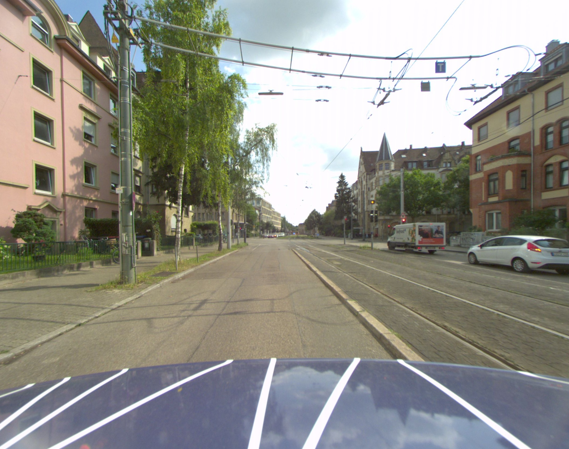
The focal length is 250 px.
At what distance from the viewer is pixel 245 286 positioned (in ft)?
25.1

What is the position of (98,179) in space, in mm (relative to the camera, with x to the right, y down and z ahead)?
(-14245, -3398, 18405)

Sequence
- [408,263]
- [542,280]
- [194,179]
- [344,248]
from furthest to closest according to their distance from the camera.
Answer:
[344,248]
[194,179]
[408,263]
[542,280]

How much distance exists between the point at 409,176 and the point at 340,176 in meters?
38.2

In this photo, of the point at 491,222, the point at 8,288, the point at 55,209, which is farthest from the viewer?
the point at 491,222

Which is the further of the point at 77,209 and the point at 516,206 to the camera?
the point at 516,206

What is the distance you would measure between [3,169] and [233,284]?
13.7m

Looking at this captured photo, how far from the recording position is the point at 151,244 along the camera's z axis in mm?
14810

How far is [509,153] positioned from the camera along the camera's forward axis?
26178 mm

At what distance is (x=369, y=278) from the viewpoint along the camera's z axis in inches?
329

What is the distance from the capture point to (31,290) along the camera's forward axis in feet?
21.5

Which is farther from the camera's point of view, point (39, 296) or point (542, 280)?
point (542, 280)

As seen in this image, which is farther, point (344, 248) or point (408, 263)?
point (344, 248)

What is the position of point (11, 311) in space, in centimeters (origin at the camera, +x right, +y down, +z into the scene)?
(-587, 187, 496)

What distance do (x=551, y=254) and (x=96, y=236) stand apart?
2269 centimetres

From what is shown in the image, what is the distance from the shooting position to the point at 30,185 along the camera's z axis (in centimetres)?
1322

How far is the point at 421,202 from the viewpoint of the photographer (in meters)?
43.8

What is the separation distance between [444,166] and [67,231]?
65896 millimetres

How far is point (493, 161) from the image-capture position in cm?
2557

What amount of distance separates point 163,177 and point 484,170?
33807mm

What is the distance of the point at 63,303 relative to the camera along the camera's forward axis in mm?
5613

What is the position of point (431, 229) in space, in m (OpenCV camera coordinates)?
(10.22, 0.39, 17.80)

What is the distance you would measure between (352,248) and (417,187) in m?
29.5
